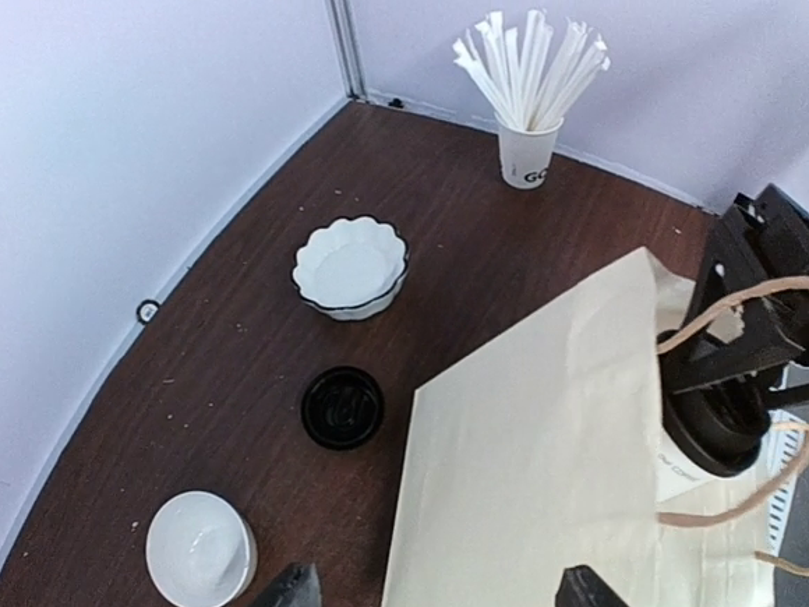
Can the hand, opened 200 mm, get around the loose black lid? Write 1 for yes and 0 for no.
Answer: 1
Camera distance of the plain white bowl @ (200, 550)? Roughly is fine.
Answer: 413 mm
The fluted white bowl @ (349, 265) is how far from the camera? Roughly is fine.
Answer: 574 mm
